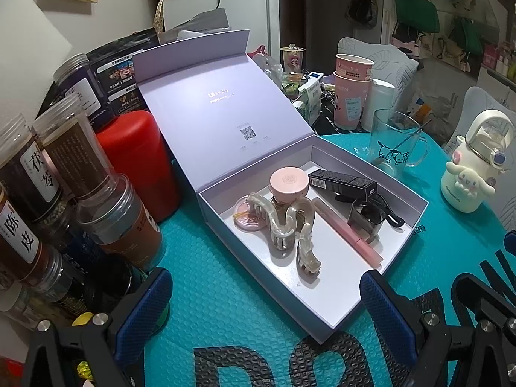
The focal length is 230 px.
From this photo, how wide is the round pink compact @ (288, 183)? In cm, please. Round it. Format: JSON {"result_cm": 5}
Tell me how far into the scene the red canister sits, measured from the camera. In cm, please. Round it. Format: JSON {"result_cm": 24}
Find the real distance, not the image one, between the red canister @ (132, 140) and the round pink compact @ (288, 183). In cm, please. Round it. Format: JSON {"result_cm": 20}
